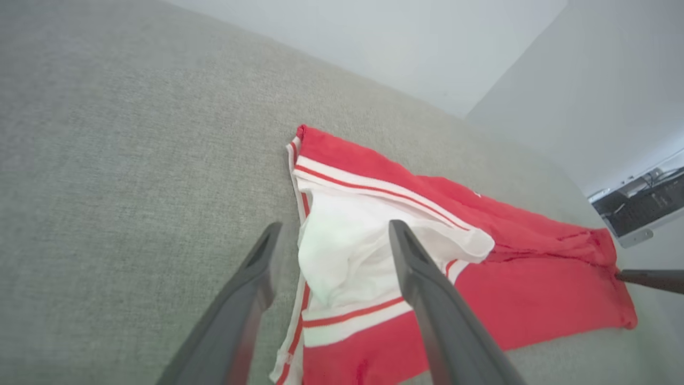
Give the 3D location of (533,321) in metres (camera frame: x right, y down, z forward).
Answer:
(0.173, 0.108, 0.231)

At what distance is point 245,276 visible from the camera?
0.077 m

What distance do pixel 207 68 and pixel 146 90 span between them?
6.3 centimetres

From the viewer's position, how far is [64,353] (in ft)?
0.362

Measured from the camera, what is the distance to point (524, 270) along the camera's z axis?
254 mm

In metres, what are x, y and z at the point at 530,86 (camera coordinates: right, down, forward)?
(0.516, -0.318, 0.699)

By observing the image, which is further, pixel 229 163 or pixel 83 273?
pixel 229 163

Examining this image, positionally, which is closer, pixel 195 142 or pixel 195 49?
pixel 195 142

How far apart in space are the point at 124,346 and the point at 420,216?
20.0cm

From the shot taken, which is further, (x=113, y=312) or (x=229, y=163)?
(x=229, y=163)

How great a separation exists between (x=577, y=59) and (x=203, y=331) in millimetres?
963

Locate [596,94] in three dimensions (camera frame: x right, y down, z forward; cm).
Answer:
(75.4, -32.2, 73.8)

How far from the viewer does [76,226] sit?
13.5 centimetres

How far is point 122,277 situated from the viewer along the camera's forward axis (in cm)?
13.3

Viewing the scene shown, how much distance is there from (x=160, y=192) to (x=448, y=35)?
0.636 meters

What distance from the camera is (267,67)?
28.5 cm

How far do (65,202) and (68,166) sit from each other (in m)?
0.025

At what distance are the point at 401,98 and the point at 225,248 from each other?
329mm

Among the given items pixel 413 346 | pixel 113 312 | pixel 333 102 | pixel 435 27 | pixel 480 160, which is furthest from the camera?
pixel 435 27

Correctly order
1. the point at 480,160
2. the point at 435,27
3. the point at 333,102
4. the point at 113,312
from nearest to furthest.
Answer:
the point at 113,312 → the point at 333,102 → the point at 480,160 → the point at 435,27

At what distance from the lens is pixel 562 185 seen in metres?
0.480

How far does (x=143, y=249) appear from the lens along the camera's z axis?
0.470 feet

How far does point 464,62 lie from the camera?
2.010 feet
